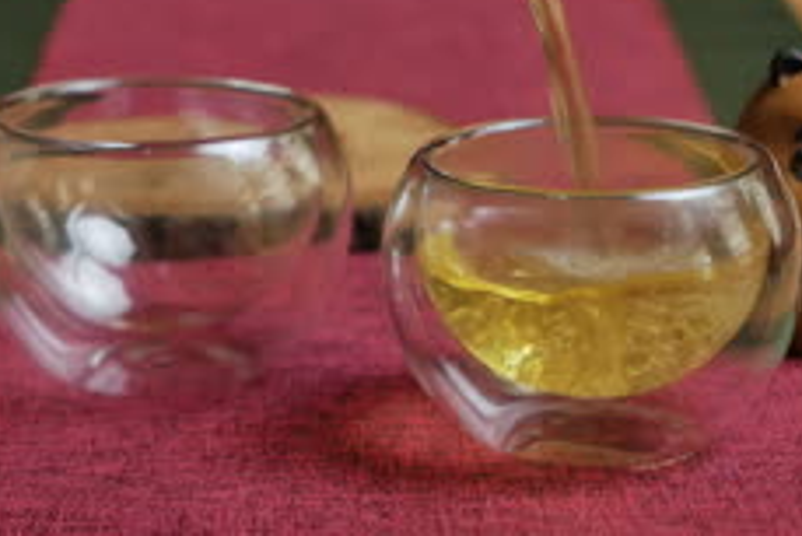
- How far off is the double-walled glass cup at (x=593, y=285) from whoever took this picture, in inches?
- around 23.9 in
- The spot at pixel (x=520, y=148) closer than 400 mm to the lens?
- nope
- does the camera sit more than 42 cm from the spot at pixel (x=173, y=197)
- yep
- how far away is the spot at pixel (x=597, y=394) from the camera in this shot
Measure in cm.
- around 61.2 cm
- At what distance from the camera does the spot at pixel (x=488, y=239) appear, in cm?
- around 61.3 cm
